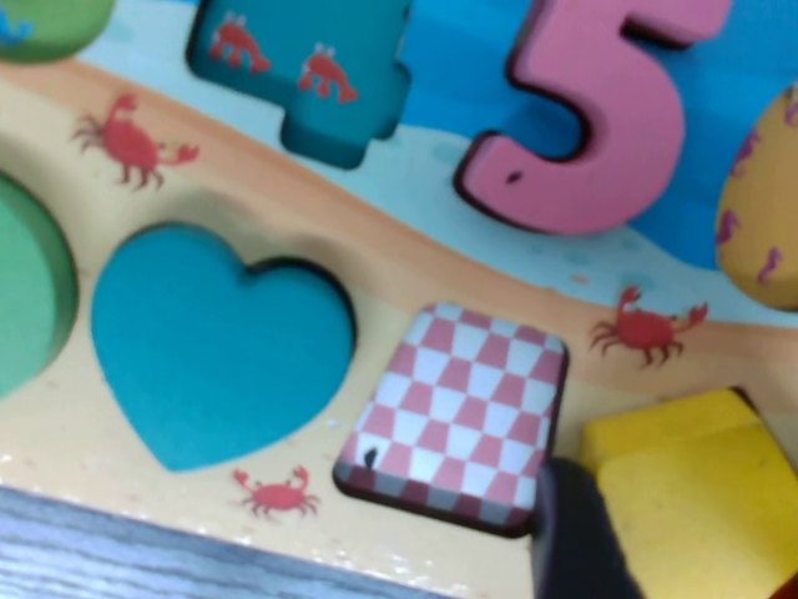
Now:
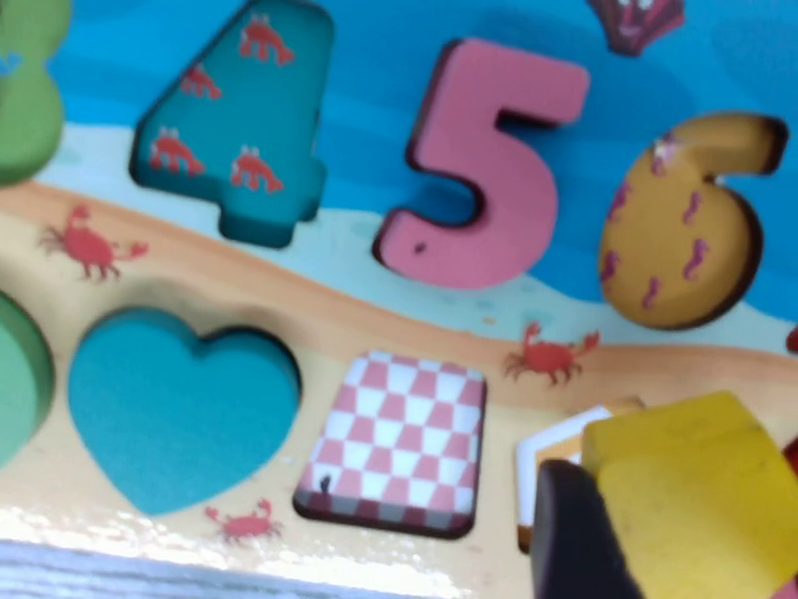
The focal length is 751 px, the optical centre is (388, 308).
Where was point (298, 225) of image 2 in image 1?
[372, 143]
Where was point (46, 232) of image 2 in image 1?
[84, 123]
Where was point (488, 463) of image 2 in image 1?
[559, 452]
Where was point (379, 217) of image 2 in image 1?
[466, 141]
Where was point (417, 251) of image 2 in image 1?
[510, 180]
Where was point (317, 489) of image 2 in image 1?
[360, 463]
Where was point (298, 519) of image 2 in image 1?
[337, 495]
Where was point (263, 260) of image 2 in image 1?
[328, 181]
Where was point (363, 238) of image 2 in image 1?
[445, 165]
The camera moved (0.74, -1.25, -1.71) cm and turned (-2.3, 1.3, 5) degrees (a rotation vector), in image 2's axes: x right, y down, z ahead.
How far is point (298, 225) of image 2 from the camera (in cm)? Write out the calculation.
Same point in image 1: (372, 143)
Lens distortion: small
Without the rotation = (372, 143) rotated by (2.3, -1.3, -5) degrees = (339, 114)
Shift in y = 114 − 225 = -111 px
Pixels from centre = 114 − 308 = -194 px
Depth = (focal length × move down − pixels from centre × move ahead) ÷ shift = (751 × (-1.25) − (-194) × (-1.71)) ÷ (-111) = (-938.75 − 331.74) ÷ (-111) = -1270.49 ÷ (-111) = 11.4 cm
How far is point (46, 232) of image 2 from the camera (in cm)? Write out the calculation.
Same point in image 1: (84, 123)
Lens distortion: small
Without the rotation = (84, 123) rotated by (2.3, -1.3, -5) degrees = (44, 117)
Shift in y = 117 − 232 = -115 px
Pixels from centre = 117 − 308 = -191 px
Depth = (focal length × move down − pixels from centre × move ahead) ÷ shift = (751 × (-1.25) − (-191) × (-1.71)) ÷ (-115) = (-938.75 − 326.61) ÷ (-115) = -1265.36 ÷ (-115) = 11.0 cm
